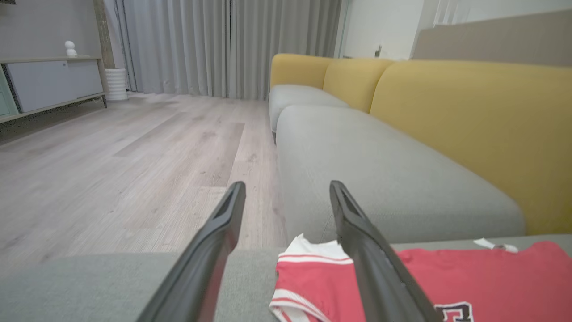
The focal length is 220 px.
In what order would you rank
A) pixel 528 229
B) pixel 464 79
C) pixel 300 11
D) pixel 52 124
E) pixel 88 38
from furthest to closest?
1. pixel 300 11
2. pixel 88 38
3. pixel 52 124
4. pixel 464 79
5. pixel 528 229

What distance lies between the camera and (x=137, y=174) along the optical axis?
1123 mm

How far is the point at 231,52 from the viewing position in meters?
3.08

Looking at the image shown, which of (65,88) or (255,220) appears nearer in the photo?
(255,220)

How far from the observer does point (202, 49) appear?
3.03 metres

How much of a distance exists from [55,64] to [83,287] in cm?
226.3

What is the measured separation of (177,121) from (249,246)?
1.70 metres

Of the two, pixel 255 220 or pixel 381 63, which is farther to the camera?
pixel 381 63

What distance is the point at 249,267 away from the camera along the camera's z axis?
26.9 centimetres

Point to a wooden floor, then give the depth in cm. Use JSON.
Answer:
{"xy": [111, 170], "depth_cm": 113.8}

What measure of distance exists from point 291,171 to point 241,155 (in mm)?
818

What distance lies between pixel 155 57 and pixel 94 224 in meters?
3.06

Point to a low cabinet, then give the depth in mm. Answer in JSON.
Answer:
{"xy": [53, 80], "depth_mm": 1579}

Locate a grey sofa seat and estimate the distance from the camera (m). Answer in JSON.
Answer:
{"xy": [380, 170], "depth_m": 0.563}

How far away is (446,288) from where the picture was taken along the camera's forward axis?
0.806 feet

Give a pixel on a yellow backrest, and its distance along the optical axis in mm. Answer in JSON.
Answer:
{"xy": [469, 133], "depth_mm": 725}

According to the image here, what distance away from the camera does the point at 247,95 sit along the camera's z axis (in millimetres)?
3353

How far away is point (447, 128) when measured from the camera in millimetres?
822

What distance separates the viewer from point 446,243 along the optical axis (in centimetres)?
35.7

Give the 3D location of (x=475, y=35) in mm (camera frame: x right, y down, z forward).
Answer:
(947, -676, 1034)

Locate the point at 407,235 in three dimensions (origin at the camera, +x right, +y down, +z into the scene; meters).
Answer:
(0.252, 0.135, 0.447)
